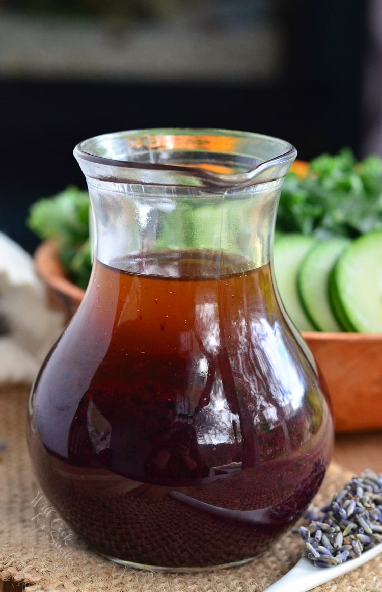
<question>how wide is the glass carafe @ [182, 360], more than 53 millimetres? Return a boolean.</question>
<answer>true</answer>
<question>The cucumber slice @ [290, 273] — real length?</question>
<answer>Roughly 42 millimetres at its longest.</answer>
<question>distance camera the glass carafe @ [182, 360]</question>
<answer>324 millimetres from the camera.</answer>
